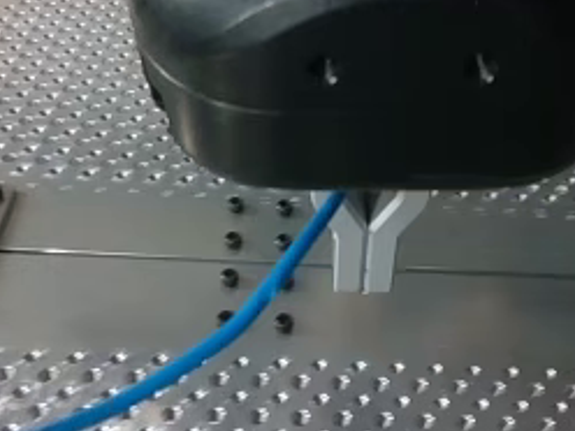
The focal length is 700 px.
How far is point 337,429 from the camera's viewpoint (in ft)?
1.073

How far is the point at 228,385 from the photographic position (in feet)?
1.115

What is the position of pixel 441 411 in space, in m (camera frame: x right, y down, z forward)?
(0.075, 0.096, 0.338)

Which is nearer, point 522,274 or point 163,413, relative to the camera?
point 163,413

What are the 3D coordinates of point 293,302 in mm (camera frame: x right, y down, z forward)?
(3, 47, 382)

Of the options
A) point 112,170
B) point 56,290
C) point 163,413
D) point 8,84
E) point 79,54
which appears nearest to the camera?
point 163,413

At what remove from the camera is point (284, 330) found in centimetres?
36.5

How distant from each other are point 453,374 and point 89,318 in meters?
0.188

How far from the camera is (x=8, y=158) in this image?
1.489 ft

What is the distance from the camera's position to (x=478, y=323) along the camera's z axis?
1.251 feet

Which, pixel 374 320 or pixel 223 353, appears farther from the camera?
pixel 374 320

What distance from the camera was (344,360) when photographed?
356 mm

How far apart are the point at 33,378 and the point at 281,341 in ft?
0.395

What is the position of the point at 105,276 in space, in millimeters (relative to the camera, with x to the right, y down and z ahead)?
(-99, 33, 386)

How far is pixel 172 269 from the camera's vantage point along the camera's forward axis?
39.3 centimetres

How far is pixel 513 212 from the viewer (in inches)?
17.75

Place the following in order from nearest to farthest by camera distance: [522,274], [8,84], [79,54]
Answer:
[522,274] → [8,84] → [79,54]

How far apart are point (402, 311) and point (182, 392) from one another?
5.00 inches

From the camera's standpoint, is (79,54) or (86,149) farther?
(79,54)

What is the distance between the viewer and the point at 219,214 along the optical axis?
0.429m

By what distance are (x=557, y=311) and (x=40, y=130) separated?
345 mm

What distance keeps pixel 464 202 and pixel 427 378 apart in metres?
0.144

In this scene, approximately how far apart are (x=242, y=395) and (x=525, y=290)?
0.579ft
